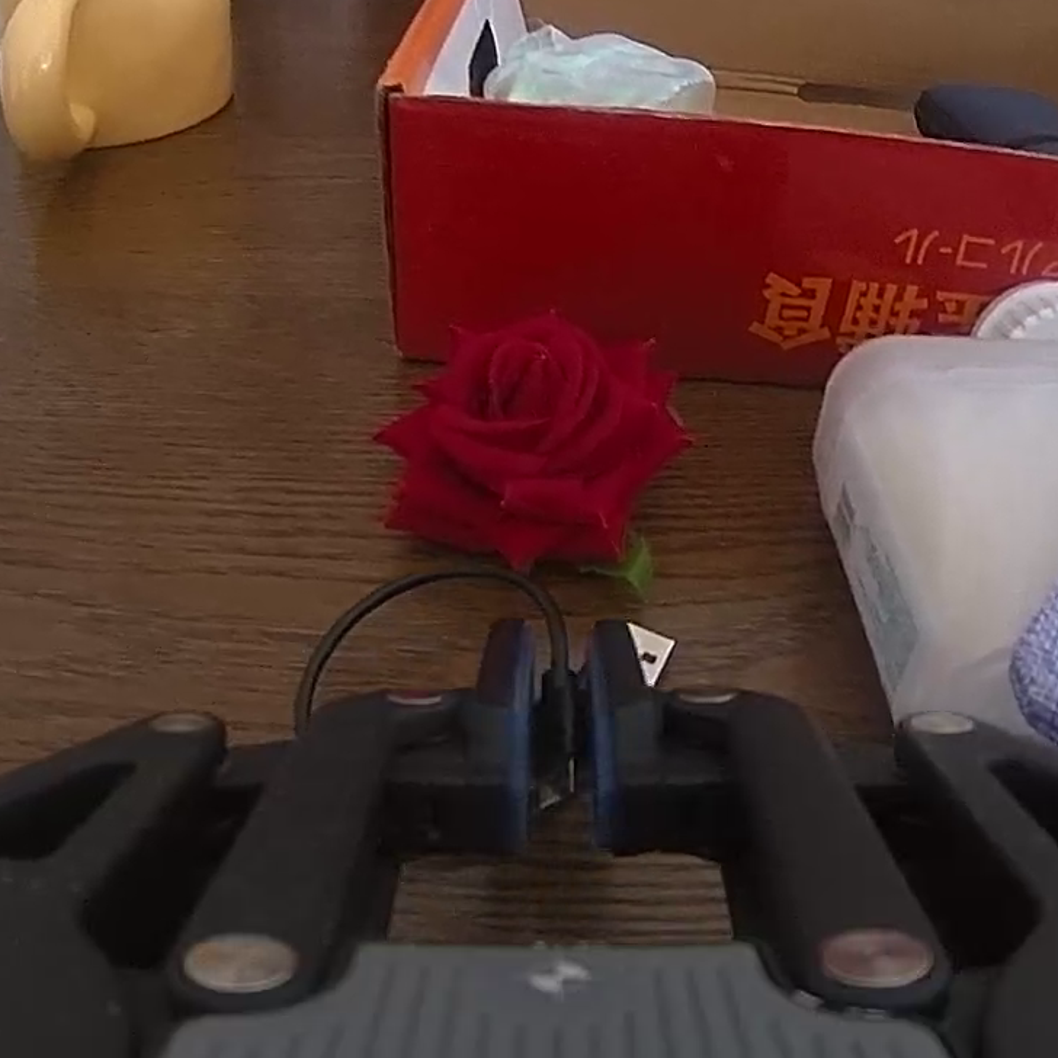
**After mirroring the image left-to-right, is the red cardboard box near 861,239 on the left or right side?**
Left

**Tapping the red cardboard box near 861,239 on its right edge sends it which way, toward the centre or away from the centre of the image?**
Toward the centre

